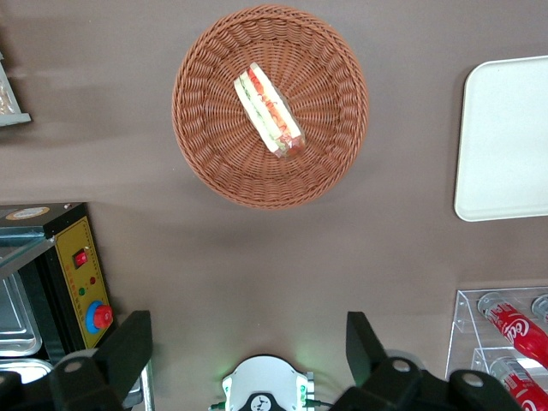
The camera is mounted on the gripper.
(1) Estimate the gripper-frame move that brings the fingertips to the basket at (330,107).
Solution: right by 3.9 in, then up by 6.0 in, then forward by 15.5 in
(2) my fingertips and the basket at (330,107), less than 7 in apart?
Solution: no
